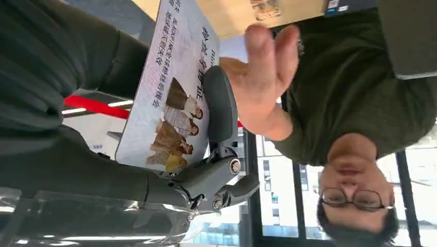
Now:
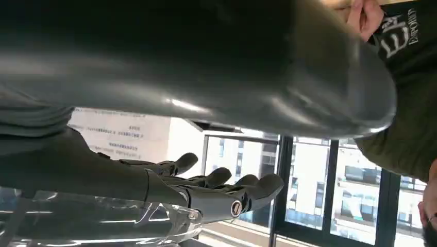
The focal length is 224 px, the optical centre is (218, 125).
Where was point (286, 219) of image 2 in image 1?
[264, 235]
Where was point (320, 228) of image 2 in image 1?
[296, 235]
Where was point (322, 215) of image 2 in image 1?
[296, 222]
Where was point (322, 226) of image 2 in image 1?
[298, 233]
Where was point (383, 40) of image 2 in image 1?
hidden
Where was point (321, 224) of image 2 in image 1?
[297, 231]
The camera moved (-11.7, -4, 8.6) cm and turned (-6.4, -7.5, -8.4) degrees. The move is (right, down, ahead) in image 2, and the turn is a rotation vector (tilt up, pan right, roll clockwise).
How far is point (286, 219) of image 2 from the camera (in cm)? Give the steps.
Match in image 1: (264, 235)
Lens distortion: small
With the camera's turn undone = (264, 235) rotated by (6.4, 7.5, 8.4) degrees = (278, 216)
Disparity in x = 278 - 286 = -8 px, too small to triangulate
Depth ≈ 351.2 cm
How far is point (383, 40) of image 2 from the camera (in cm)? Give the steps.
Match in image 1: hidden, so can't triangulate
Depth ≈ 74.2 cm
